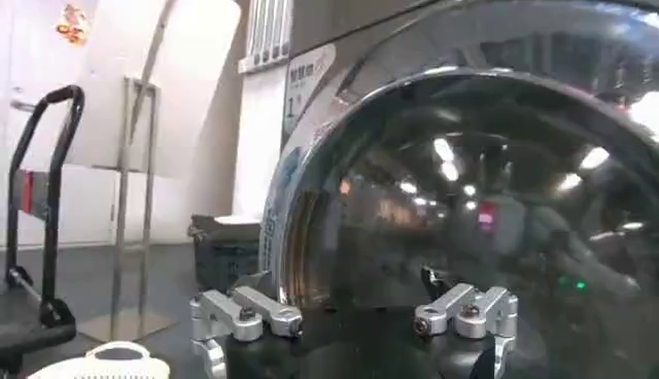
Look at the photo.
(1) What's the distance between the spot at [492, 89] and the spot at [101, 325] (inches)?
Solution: 65.3 inches
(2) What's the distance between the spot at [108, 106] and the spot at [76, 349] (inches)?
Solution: 35.5 inches
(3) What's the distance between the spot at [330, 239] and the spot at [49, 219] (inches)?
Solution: 35.3 inches
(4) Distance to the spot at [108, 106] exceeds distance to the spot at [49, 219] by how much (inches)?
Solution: 14.8 inches
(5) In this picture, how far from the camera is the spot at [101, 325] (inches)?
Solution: 54.5 inches
